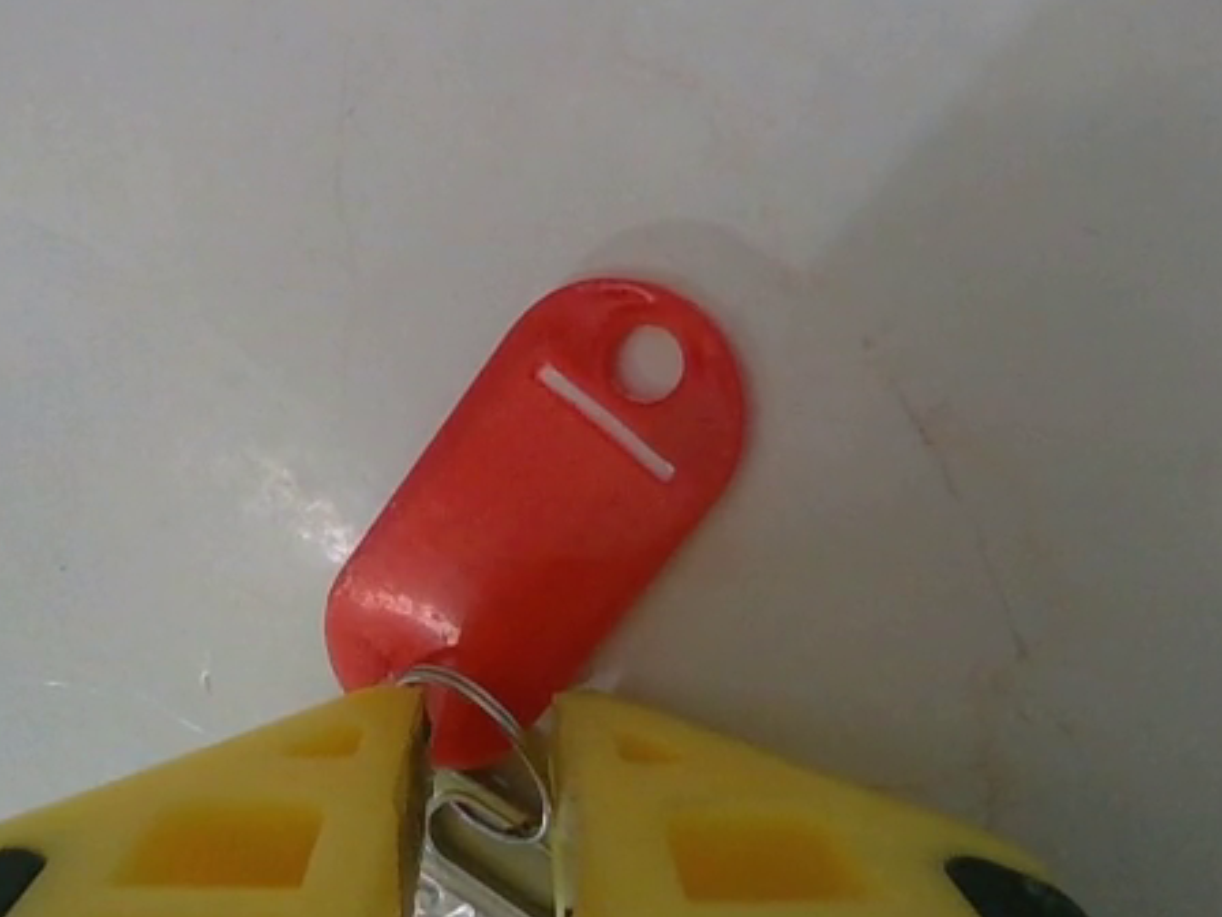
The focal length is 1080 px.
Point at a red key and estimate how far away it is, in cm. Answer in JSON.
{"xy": [563, 484], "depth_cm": 9.0}
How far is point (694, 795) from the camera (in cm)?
7.1
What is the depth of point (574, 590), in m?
0.090
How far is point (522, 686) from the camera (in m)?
0.093
